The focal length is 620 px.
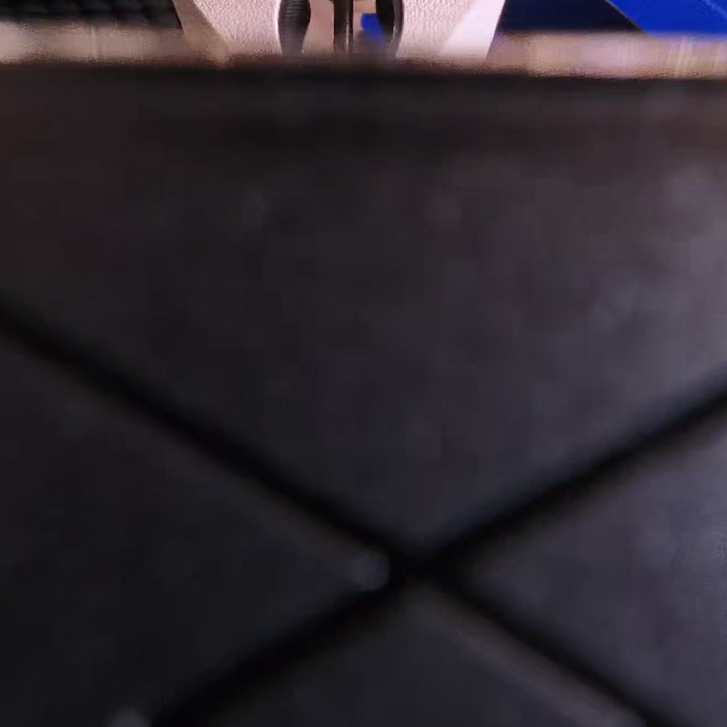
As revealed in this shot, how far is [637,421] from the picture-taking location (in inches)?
1.55

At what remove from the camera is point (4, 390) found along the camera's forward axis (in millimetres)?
39

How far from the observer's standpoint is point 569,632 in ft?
0.133

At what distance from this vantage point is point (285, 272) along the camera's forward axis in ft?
0.123

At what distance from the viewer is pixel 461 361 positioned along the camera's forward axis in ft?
0.126

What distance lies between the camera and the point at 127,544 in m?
0.042

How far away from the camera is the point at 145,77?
3.6 cm

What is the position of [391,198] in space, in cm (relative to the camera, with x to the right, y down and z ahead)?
(0.2, -1.0, 3.6)

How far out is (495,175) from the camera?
0.036m

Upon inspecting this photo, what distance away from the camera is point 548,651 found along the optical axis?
0.133 feet

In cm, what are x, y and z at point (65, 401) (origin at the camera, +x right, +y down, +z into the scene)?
(-1.8, 0.2, 4.0)
